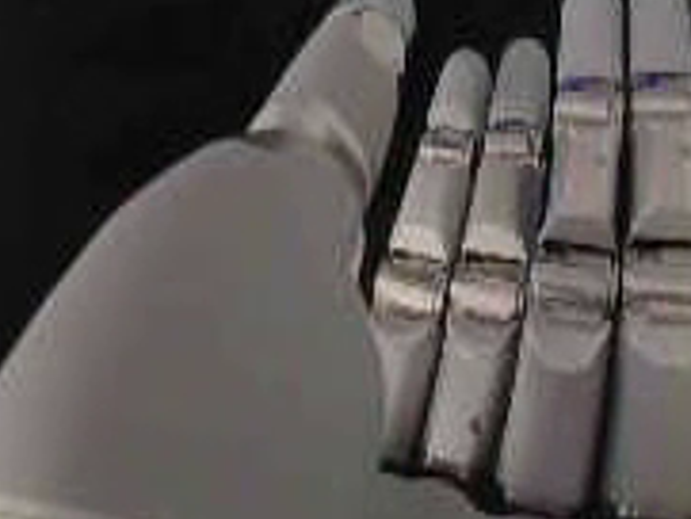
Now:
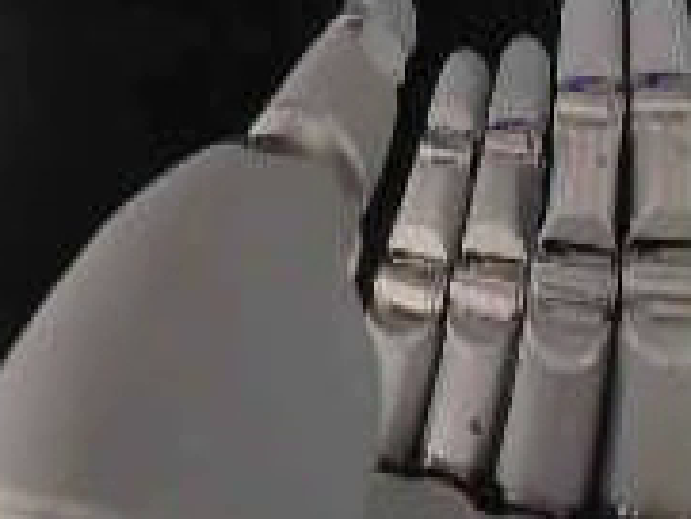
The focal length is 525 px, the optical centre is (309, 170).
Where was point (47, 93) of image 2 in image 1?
[7, 168]
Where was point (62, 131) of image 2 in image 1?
[24, 203]
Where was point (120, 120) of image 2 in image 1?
[78, 185]
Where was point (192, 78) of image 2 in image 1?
[145, 137]
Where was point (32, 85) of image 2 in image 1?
out of view
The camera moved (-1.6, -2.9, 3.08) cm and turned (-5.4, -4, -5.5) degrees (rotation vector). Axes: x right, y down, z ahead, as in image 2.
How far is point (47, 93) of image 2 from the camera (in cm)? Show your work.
Same point in image 1: (7, 168)
Lens distortion: too large to triangulate
Estimated depth ≈ 96.6 cm
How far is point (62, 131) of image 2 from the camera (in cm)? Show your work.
Same point in image 1: (24, 203)
Lens distortion: too large to triangulate
Estimated depth ≈ 92.8 cm
